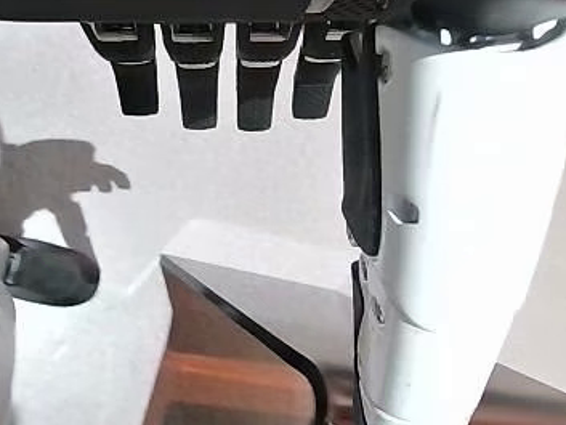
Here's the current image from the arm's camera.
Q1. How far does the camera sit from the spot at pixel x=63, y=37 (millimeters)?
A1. Somewhere near 575mm.

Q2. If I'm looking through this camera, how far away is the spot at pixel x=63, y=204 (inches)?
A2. Maybe 22.2in.

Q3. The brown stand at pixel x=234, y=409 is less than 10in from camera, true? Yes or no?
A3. No

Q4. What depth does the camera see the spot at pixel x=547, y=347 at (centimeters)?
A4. I'd estimate 93.8cm.

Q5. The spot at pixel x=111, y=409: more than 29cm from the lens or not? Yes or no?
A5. Yes

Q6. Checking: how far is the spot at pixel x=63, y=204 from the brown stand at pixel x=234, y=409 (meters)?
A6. Roughly 0.320m in a straight line.

